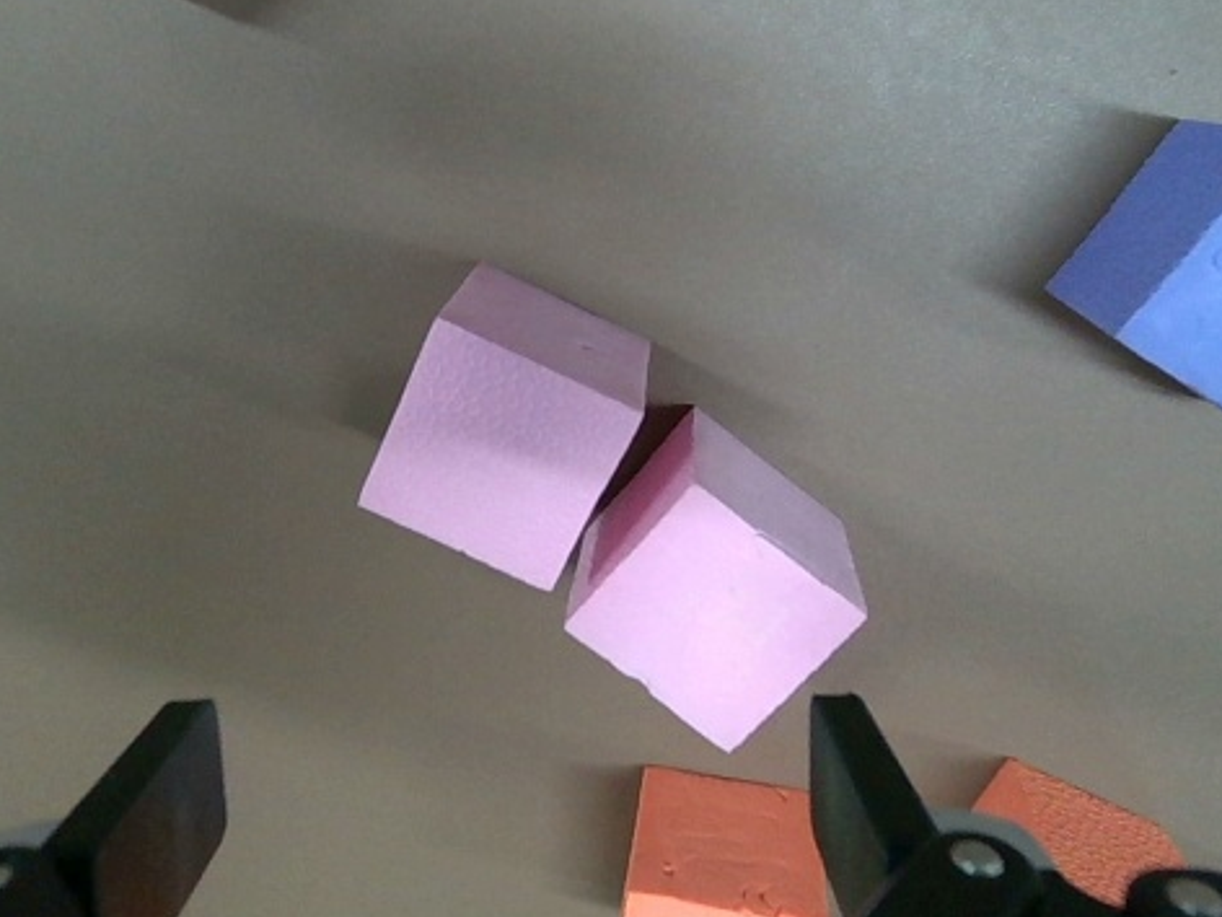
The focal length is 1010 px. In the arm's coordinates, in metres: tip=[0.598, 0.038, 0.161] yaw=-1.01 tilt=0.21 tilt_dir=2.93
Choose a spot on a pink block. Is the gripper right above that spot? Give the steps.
Pink block: pixel (718, 594)
Spot straight below the gripper: (595, 469)
Gap right in the image ≈ 0.032 m
Gap up in the image ≈ -0.037 m
Image right, in the arm's axes = (cos(yaw), sin(yaw)) = (cos(-1.01), sin(-1.01)) = (0.532, -0.847)
Image up, in the arm's axes = (-sin(yaw), cos(yaw)) = (0.847, 0.532)
Move = gap right × image right + gap up × image up = 0.032 × (0.532, -0.847) + (-0.037) × (0.847, 0.532) = (-0.014, -0.047) m
New position = tip + move = (0.598, 0.038) + (-0.014, -0.047) = (0.584, -0.009) m
Length of the move = √((-0.014)² + (-0.047)²) = 0.049 m
Lined up (within 0.02 m)? 0.049 ≥ 0.02, so no
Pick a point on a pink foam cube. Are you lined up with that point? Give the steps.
Pink foam cube: pixel (521, 405)
Spot straight below the gripper: (595, 469)
Gap right in the image ≈ -0.020 m
Gap up in the image ≈ 0.017 m
Image right, in the arm's axes = (cos(yaw), sin(yaw)) = (cos(-1.01), sin(-1.01)) = (0.532, -0.847)
Image up, in the arm's axes = (-sin(yaw), cos(yaw)) = (0.847, 0.532)
Move = gap right × image right + gap up × image up = -0.020 × (0.532, -0.847) + 0.017 × (0.847, 0.532) = (0.004, 0.026) m
New position = tip + move = (0.598, 0.038) + (0.004, 0.026) = (0.602, 0.064) m
Length of the move = √(0.004² + 0.026²) = 0.026 m
Lined up (within 0.02 m)? 0.026 ≥ 0.02, so no
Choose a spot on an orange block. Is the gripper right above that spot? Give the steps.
Orange block: pixel (1099, 840)
Spot straight below the gripper: (595, 469)
Gap right in the image ≈ 0.155 m
Gap up in the image ≈ -0.137 m
Image right, in the arm's axes = (cos(yaw), sin(yaw)) = (cos(-1.01), sin(-1.01)) = (0.532, -0.847)
Image up, in the arm's axes = (-sin(yaw), cos(yaw)) = (0.847, 0.532)
Move = gap right × image right + gap up × image up = 0.155 × (0.532, -0.847) + (-0.137) × (0.847, 0.532) = (-0.034, -0.204) m
New position = tip + move = (0.598, 0.038) + (-0.034, -0.204) = (0.564, -0.166) m
Length of the move = √((-0.034)² + (-0.204)²) = 0.207 m
Lined up (within 0.02 m)? 0.207 ≥ 0.02, so no
